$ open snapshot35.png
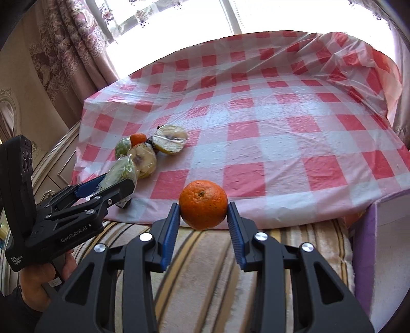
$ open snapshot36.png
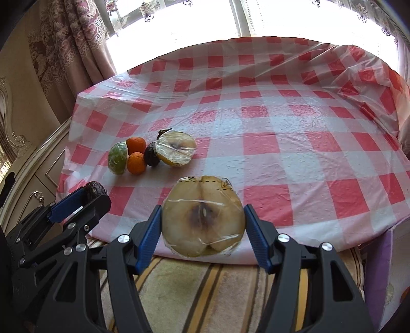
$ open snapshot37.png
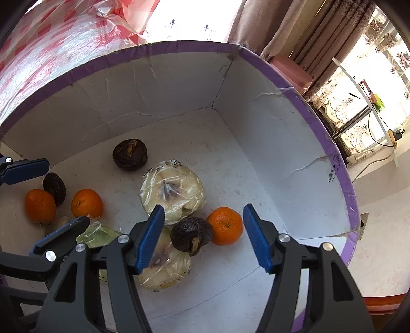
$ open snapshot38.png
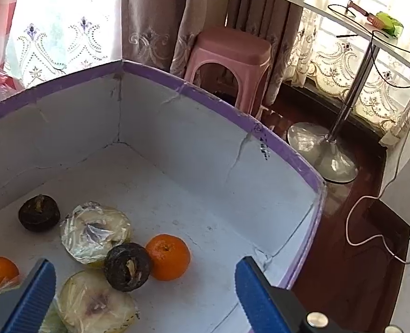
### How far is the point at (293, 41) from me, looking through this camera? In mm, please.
Approximately 1274 mm

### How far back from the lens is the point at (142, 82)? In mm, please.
Approximately 288 mm

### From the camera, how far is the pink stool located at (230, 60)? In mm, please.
Approximately 1002 mm

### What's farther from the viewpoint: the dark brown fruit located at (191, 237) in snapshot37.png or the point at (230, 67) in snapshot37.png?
The point at (230, 67) in snapshot37.png

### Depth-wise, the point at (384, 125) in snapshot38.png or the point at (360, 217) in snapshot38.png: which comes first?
The point at (360, 217) in snapshot38.png

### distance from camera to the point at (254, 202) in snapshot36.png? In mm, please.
Approximately 171 mm

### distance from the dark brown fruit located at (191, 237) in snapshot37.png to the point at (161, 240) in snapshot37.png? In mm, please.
Approximately 32 mm

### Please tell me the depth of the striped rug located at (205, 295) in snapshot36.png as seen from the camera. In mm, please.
Approximately 104 mm

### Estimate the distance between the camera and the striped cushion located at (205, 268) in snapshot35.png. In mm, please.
Approximately 124 mm

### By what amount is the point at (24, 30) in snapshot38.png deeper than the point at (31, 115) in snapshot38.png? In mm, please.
Approximately 572 mm

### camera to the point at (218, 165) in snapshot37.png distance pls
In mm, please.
Approximately 202 mm

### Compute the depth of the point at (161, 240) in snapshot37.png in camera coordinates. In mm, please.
Approximately 131 mm

